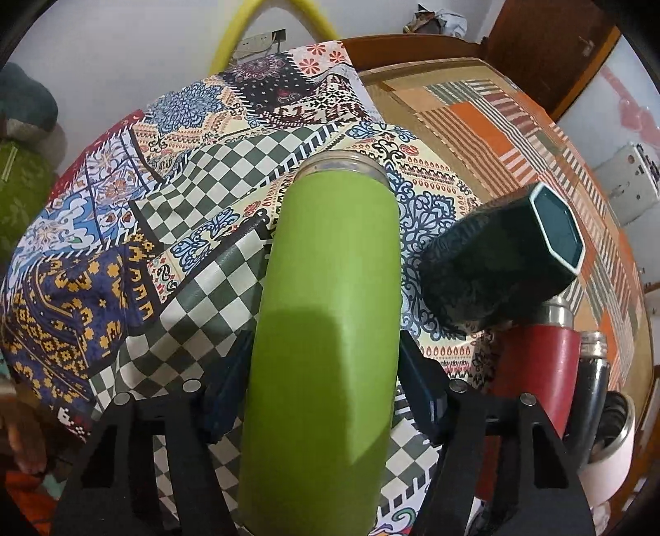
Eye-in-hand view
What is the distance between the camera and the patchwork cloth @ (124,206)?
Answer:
The camera is 19 centimetres from the patchwork cloth @ (124,206).
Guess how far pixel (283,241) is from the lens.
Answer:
The depth is 11 centimetres.
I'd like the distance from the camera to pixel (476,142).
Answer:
Pixel (476,142) sits about 45 centimetres away.
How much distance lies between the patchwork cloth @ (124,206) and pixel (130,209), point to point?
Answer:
Straight line: 1 centimetre.
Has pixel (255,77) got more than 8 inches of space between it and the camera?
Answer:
Yes.
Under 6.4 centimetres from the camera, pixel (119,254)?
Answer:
No.
